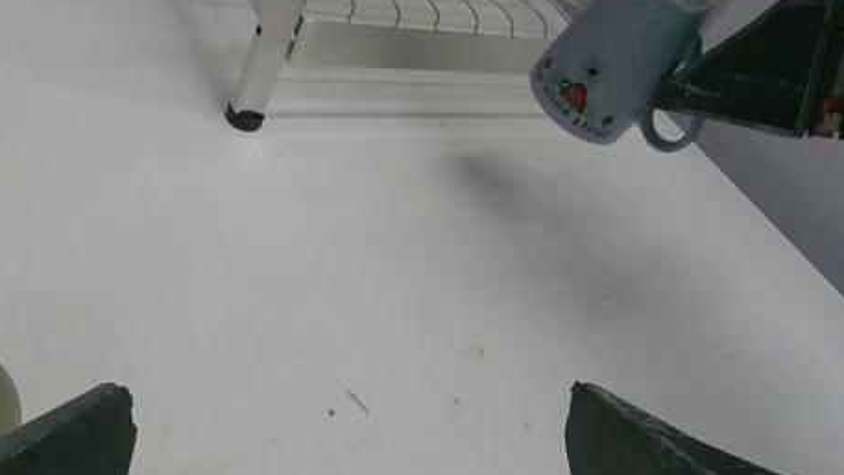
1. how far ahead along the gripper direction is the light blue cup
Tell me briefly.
Still 28.0 centimetres.
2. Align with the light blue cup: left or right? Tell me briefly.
The answer is right.
